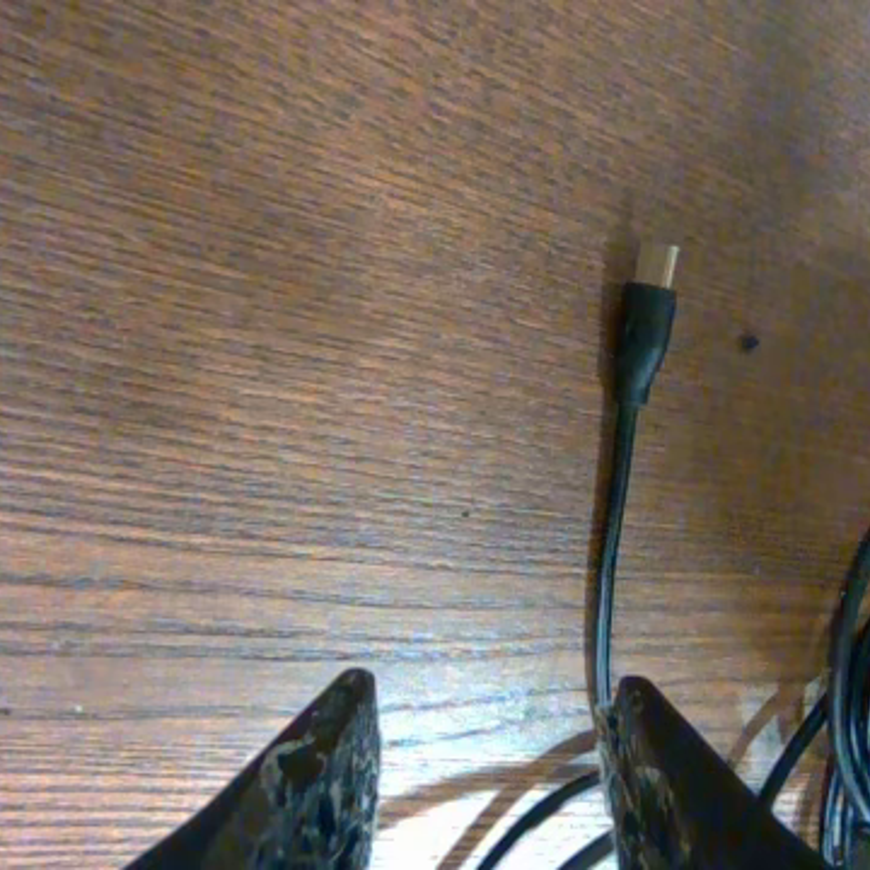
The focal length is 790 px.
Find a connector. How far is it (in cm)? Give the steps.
Location: (646, 291)
Edge pixels: (636, 404), (656, 248)
Apparent size = √((656 - 636)² + (404 - 248)²) = 157 px
Real size ≈ 2.9 cm
Distance from the camera = focal length · real size / apparent size = 790 · 2.9 / 157 = 14.6 cm
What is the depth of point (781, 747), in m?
0.185
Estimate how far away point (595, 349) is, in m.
0.145
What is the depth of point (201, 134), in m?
0.112
